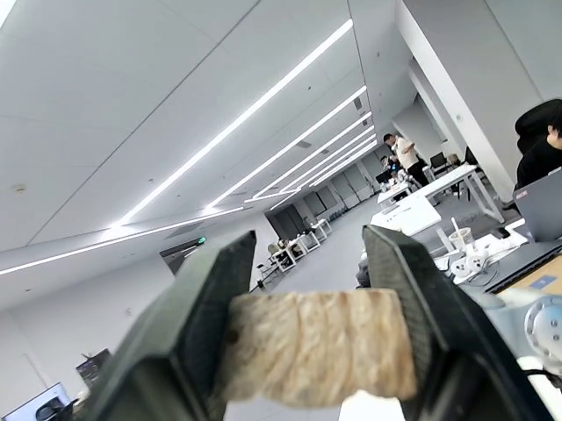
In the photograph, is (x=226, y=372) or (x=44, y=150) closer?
(x=226, y=372)

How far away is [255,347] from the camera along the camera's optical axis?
7.0cm

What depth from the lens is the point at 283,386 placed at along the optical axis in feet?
0.216

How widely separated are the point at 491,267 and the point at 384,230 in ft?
3.238

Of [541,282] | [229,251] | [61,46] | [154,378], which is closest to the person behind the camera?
[154,378]

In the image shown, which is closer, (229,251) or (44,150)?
(229,251)

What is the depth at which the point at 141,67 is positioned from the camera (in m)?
1.817

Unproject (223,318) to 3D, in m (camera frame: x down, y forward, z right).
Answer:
(0.026, 0.072, -0.020)

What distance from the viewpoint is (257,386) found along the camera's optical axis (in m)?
0.067

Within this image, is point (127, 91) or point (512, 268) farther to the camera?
point (127, 91)

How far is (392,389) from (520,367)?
0.089ft

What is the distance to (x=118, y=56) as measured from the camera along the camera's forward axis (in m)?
1.665

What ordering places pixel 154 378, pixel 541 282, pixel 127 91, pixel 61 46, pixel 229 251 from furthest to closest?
pixel 127 91
pixel 61 46
pixel 541 282
pixel 229 251
pixel 154 378

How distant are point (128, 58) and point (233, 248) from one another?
7.314ft

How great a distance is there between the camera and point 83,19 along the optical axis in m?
1.381

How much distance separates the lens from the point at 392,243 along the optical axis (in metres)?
0.075

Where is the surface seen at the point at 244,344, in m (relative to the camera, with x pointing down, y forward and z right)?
(0.032, 0.070, -0.014)

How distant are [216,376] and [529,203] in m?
1.060

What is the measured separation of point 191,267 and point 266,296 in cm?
2.3

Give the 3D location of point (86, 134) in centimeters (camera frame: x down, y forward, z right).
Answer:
(-68.6, 204.3, -162.0)

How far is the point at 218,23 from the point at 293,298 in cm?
232.7

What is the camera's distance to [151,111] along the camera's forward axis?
219.8 centimetres

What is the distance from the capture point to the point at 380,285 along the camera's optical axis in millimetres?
84
